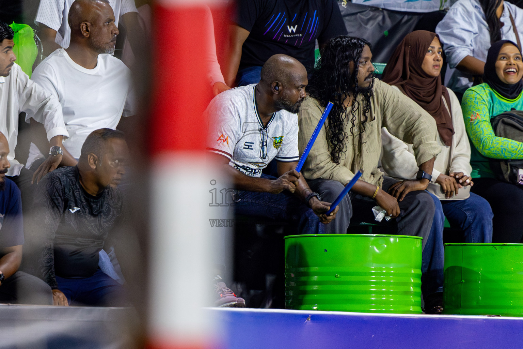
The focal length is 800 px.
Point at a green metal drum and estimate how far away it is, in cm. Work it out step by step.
Position in the image: (353, 272)
Opposite edges: (285, 270), (420, 274)
Apparent size = sqrt((420 - 285)**2 + (274 - 270)**2) = 135 px
Actual size ~ 52.7 cm
Distance = focal length * actual size / apparent size = 800 * 52.7 / 135 = 312.3 cm
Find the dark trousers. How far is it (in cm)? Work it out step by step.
Position in the image: (398, 225)
Opposite edges: (308, 180), (442, 258)
Apparent size = sqrt((442 - 308)**2 + (258 - 180)**2) = 155 px
Actual size ~ 75.4 cm
Distance = focal length * actual size / apparent size = 800 * 75.4 / 155 = 389.2 cm
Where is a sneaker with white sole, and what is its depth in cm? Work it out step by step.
Position in the image: (227, 297)
Opposite edges: (214, 288), (244, 307)
Apparent size = sqrt((244 - 214)**2 + (307 - 288)**2) = 36 px
Actual size ~ 14.1 cm
Distance = focal length * actual size / apparent size = 800 * 14.1 / 36 = 313.3 cm
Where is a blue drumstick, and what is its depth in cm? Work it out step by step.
Position in the image: (314, 136)
Opposite edges: (296, 170), (331, 102)
Apparent size = sqrt((331 - 296)**2 + (170 - 102)**2) = 76 px
Actual size ~ 35.3 cm
Distance = focal length * actual size / apparent size = 800 * 35.3 / 76 = 371.6 cm
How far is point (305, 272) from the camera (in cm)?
319.6
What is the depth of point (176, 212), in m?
1.733
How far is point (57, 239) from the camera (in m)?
3.196
